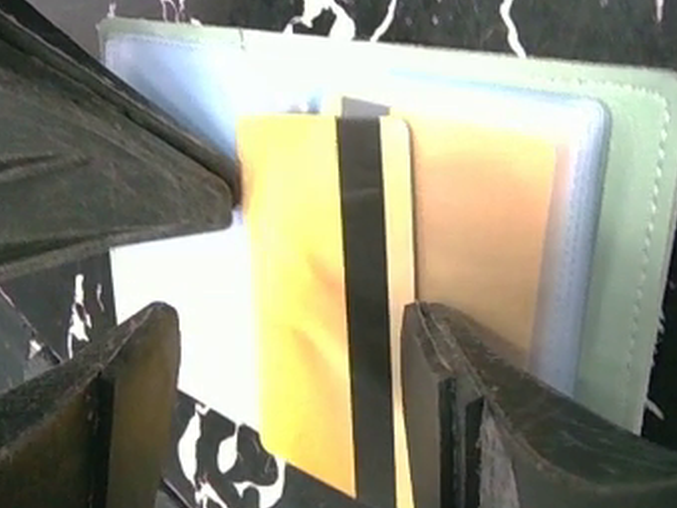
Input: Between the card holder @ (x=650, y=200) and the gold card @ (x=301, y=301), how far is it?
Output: 8.1 cm.
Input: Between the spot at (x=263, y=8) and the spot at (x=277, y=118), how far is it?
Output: 2.8 cm.
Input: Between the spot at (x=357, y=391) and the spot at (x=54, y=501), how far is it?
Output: 9.9 cm.
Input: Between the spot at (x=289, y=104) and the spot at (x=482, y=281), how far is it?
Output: 5.9 cm.
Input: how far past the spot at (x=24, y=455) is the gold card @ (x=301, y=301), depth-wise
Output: 10.2 cm.
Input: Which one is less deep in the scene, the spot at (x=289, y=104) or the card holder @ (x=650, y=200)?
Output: The card holder @ (x=650, y=200).
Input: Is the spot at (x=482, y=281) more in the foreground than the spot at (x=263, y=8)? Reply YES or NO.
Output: YES.
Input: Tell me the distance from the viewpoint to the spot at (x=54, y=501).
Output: 7.6 cm.
